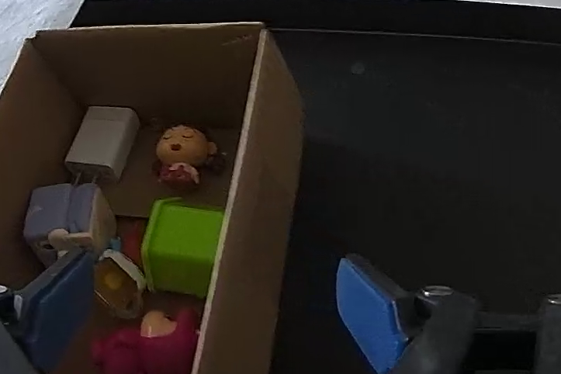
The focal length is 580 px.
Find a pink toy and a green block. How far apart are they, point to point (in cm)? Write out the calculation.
Pink toy: at (156, 352), depth ≈ 26.0 cm
Green block: at (181, 233), depth ≈ 28.1 cm
Difference in the image plane ≈ 5.6 cm
Depth difference = 28.1 − 26.0 = 2.1 cm
Distance = √(difference in the image plane² + depth difference²) = √(5.6² + 2.1²) = 6.0 cm
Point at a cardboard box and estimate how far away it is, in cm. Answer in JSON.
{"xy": [220, 79], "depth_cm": 32.1}
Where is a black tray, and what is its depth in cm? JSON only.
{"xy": [479, 142], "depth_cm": 32.0}
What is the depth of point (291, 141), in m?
0.30
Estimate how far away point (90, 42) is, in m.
0.32
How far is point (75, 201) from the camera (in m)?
0.32
